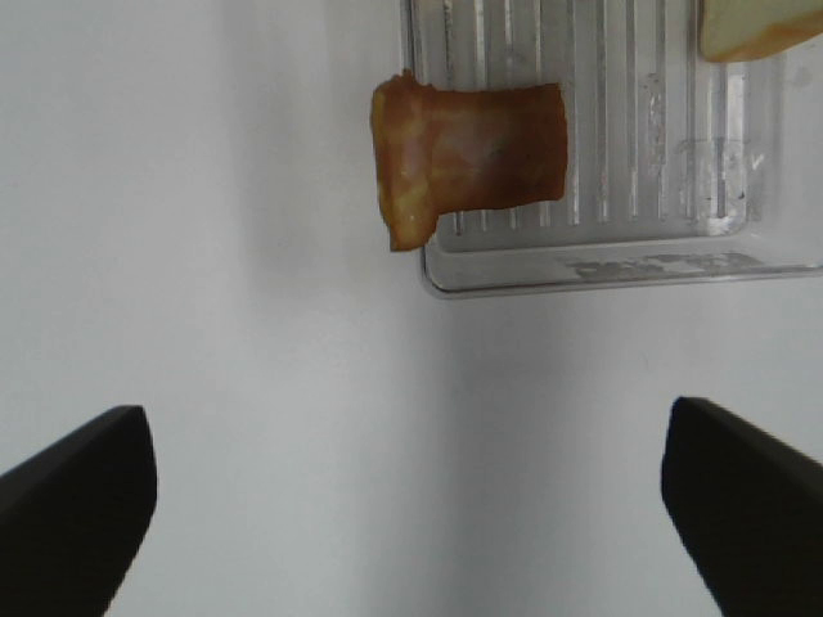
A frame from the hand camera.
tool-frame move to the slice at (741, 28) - 108 millimetres to the right, 75 millimetres up, 116 millimetres forward
